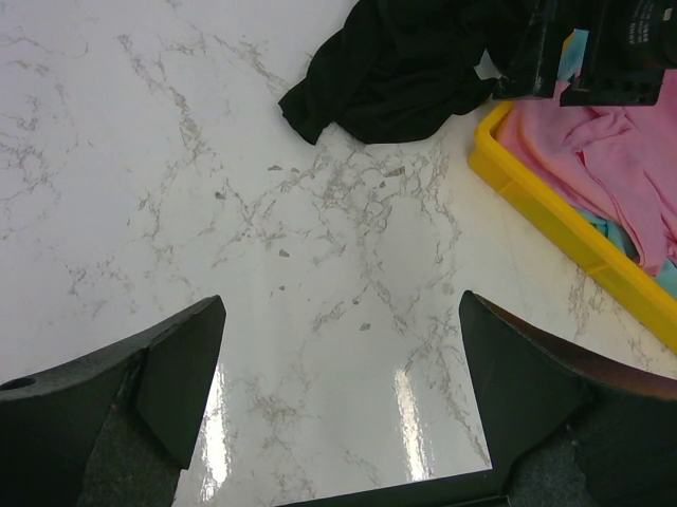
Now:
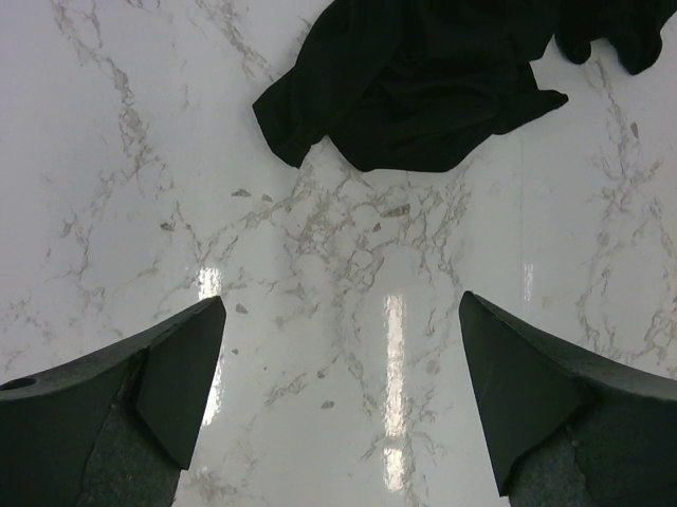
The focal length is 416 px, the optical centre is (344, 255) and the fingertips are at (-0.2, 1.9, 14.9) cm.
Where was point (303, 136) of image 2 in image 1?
[317, 120]
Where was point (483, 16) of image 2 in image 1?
[433, 32]
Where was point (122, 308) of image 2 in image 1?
[187, 260]
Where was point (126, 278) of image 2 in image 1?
[190, 236]
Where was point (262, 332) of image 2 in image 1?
[303, 270]
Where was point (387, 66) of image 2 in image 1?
[371, 71]
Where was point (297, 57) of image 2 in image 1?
[306, 72]
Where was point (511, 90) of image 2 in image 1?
[461, 78]
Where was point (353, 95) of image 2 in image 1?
[351, 89]
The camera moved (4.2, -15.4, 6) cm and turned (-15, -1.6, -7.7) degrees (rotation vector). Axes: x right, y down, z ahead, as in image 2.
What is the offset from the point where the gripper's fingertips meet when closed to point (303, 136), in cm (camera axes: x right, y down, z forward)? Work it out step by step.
Same point in image 1: (317, 120)
Lens distortion: small
Without the rotation = (317, 120) rotated by (15, 1.6, 7.7) degrees = (355, -16)
Shift in y = -16 - 136 = -152 px
Pixels from centre = -16 - 255 = -271 px
Depth = (focal length · move down - pixels from centre · move ahead) / shift = (416 · (-15.4) - (-271) · 6) / (-152) = (-6406.4 - (-1626)) / (-152) = -4780.4 / (-152) = 31.4 cm
Right of the camera = (x - centre x) · depth / focal length = (303 - 344) · 31.4 / 416 = -3.1 cm
Down from the camera = (y - centre y) · depth / focal length = (136 - 255) · 31.4 / 416 = -9.0 cm
From the fingertips = (right, down, depth) - fingertips = (-3.1, -9.0, 31.4) - (-0.2, 1.9, 14.9) = (-2.9, -10.9, 16.5) cm
Is that point where the fingertips would close? no
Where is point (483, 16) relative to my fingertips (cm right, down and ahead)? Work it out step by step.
Same point in image 1: (433, 32)
Lens distortion: small
Without the rotation = (433, 32) rotated by (15, 1.6, 7.7) degrees = (509, -119)
Shift in y = -119 - 16 = -135 px
Pixels from centre = -119 - 255 = -374 px
Depth = (focal length · move down - pixels from centre · move ahead) / shift = (416 · (-15.4) - (-374) · 6) / (-135) = (-6406.4 - (-2244)) / (-135) = -4162.4 / (-135) = 30.8 cm
Right of the camera ≈ 10.5 cm
Down from the camera ≈ -17.9 cm
From the fingertips = (right, down, depth) - fingertips = (10.5, -17.9, 30.8) - (-0.2, 1.9, 14.9) = (10.7, -19.8, 15.9) cm
Is that point where the fingertips would close? no
